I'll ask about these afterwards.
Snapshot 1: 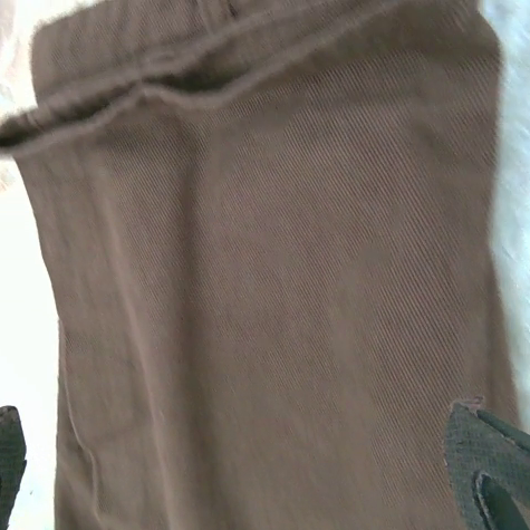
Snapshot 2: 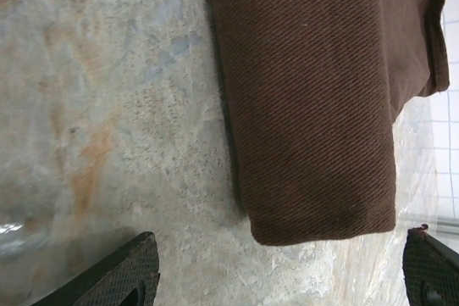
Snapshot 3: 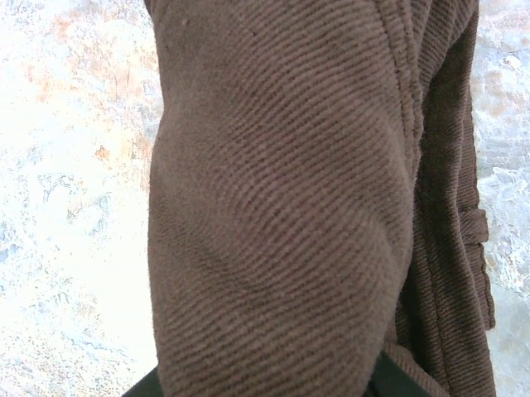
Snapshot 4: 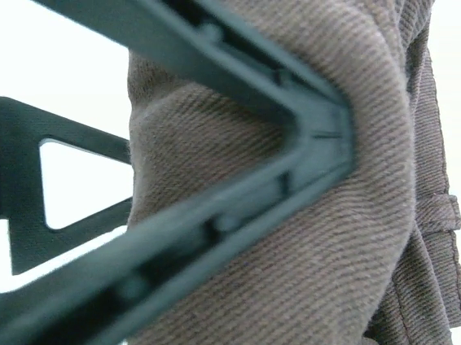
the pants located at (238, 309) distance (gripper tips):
4.3 cm
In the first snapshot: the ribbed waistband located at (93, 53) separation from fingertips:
20.1 cm
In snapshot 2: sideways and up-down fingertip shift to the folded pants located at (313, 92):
1.2 cm right / 3.2 cm up
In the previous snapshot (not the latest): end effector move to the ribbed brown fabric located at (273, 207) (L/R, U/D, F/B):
0.1 cm left / 4.9 cm up / 2.3 cm back
